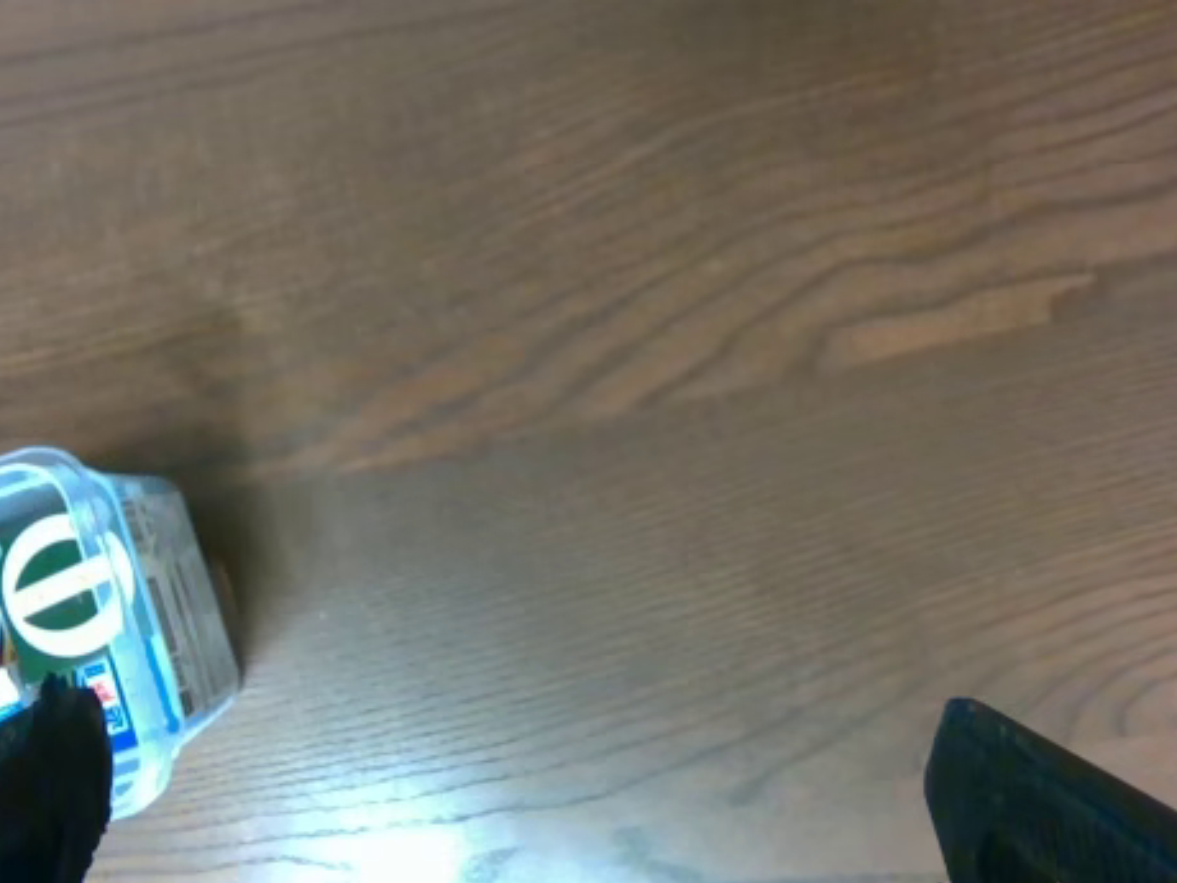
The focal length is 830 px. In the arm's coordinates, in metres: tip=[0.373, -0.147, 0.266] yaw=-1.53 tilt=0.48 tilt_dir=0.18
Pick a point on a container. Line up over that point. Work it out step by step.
Container: pixel (72, 536)
Going straight down, the gripper lands at: (563, 563)
Error right in the picture ≈ -0.185 m
Error up in the picture ≈ 0.013 m
Picture right, in the arm's axes = (cos(yaw), sin(yaw)) = (cos(-1.53), sin(-1.53)) = (0.041, -0.999)
Picture up, in the arm's axes = (-sin(yaw), cos(yaw)) = (0.999, 0.041)
Move = error right × picture right + error up × picture up = -0.185 × (0.041, -0.999) + 0.013 × (0.999, 0.041) = (0.005, 0.185) m
Goal = tip + move = (0.373, -0.147) + (0.005, 0.185) = (0.378, 0.038) m
Distance to move = √(0.005² + 0.185²) = 0.185 m
Lined up before the move (within 0.02 m)? 0.185 ≥ 0.02, so no
